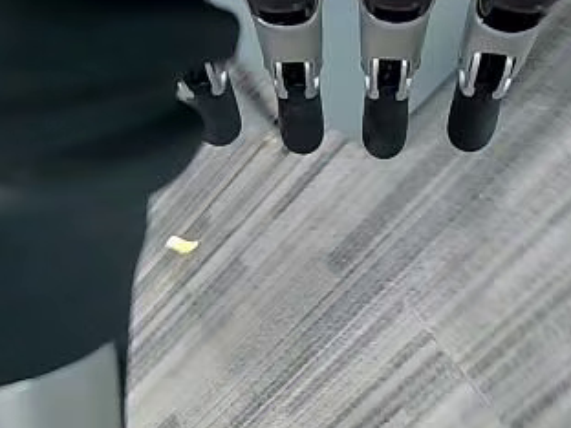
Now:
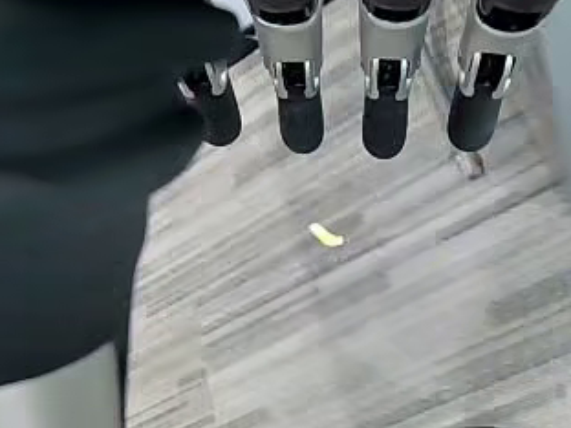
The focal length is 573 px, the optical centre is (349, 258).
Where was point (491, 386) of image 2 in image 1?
[349, 322]
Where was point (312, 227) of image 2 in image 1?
[169, 242]
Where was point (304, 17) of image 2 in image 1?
on the gripper
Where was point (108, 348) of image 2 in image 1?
on the gripper
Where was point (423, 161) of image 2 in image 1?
[244, 152]
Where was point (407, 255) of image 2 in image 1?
[252, 238]
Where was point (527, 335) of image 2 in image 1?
[363, 272]
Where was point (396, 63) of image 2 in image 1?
on the gripper
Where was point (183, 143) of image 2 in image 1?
on the gripper
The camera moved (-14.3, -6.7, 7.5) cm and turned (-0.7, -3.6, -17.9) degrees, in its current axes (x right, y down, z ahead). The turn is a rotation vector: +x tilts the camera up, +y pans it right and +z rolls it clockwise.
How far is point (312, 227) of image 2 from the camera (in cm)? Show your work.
Match in image 1: (169, 242)
Lens distortion: small
With the camera's turn undone = (169, 242) rotated by (0.7, 3.6, 17.9) degrees = (222, 187)
Parallax in x = 222 − 312 = -90 px
Pixels from centre = 222 − 349 = -127 px
Depth = (focal length × move right − pixels from centre × move ahead) / parallax = (573 × (-14.3) − (-127) × 7.5) / (-90) = (-8193.9 − (-952.5)) / (-90) = -7241.4 / (-90) = 80.5 cm
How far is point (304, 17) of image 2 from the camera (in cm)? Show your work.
Match in image 1: it moves with the camera, so can't triangulate
Depth ≈ 14.1 cm
